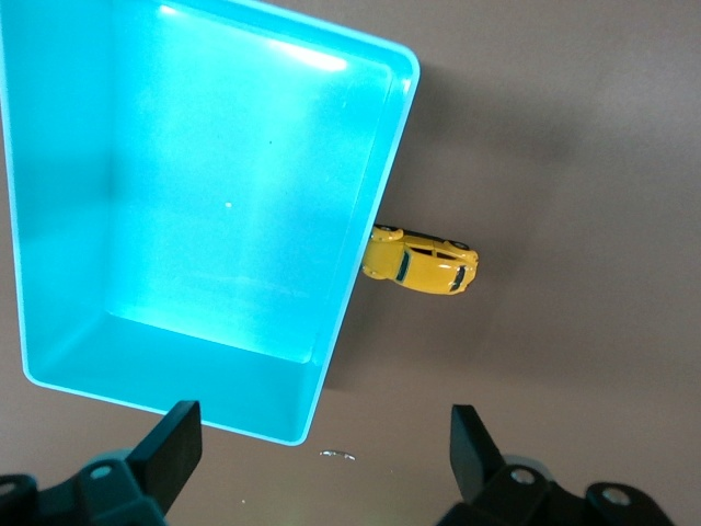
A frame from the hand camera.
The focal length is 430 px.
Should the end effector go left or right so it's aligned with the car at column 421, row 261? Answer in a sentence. With the gripper as reference, the car at column 421, row 261 sits to the right.
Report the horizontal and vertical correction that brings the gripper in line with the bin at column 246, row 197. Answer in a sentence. The lateral and vertical move bringing the gripper in line with the bin at column 246, row 197 is 3.4 inches left and 4.1 inches up.
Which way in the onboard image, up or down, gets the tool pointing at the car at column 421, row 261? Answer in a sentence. For pointing at the car at column 421, row 261, the required shift in the wrist image is up.
